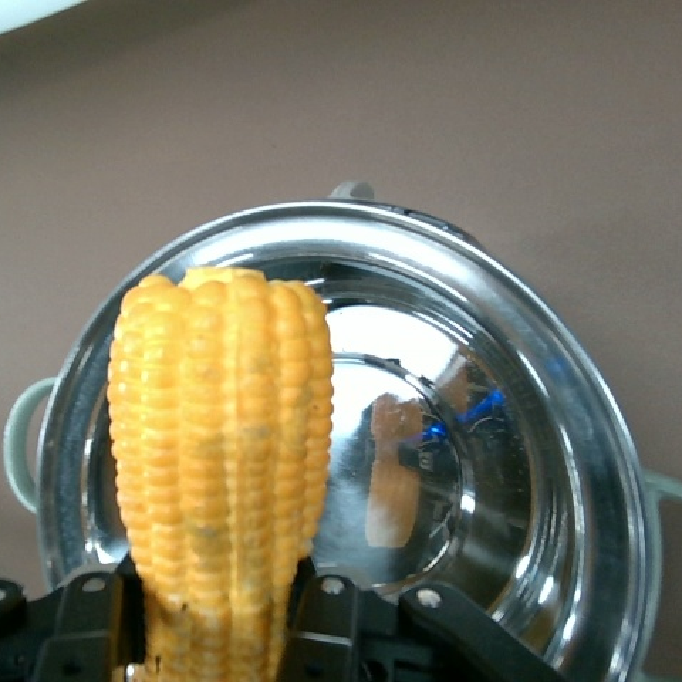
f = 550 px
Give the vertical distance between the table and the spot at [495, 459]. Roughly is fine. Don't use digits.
six centimetres
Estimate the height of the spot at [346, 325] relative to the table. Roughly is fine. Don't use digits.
six centimetres
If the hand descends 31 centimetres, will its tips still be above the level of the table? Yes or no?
no
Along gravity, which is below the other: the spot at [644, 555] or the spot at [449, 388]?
the spot at [449, 388]
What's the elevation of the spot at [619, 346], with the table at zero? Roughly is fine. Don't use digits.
zero centimetres
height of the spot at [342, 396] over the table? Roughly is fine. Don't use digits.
four centimetres
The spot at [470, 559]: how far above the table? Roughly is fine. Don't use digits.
five centimetres
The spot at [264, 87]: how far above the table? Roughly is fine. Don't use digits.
zero centimetres
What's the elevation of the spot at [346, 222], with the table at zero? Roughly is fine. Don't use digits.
fourteen centimetres
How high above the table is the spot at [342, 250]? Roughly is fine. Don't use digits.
thirteen centimetres
